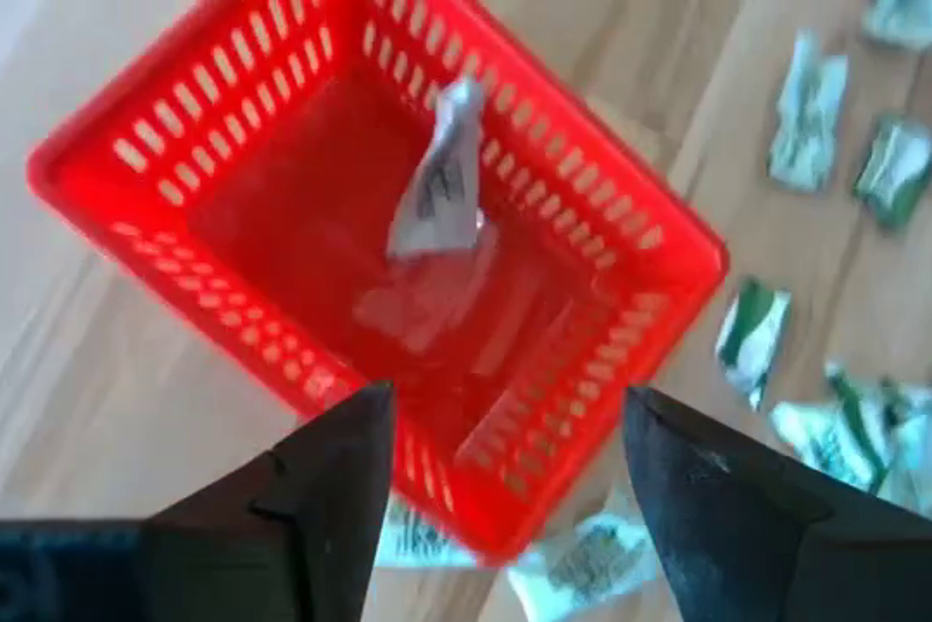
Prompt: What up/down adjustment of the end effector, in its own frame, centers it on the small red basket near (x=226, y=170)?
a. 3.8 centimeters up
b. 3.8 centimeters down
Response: a

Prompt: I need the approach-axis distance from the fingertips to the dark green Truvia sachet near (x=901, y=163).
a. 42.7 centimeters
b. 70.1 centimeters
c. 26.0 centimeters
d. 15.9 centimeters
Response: d

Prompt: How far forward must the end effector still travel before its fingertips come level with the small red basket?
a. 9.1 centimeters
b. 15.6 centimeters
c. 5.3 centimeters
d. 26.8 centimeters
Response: a

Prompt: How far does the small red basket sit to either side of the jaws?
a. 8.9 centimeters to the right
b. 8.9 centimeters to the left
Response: b

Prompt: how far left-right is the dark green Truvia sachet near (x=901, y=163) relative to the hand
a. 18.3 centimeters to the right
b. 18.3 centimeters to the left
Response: a

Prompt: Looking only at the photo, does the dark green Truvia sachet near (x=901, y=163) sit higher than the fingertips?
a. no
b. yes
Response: b

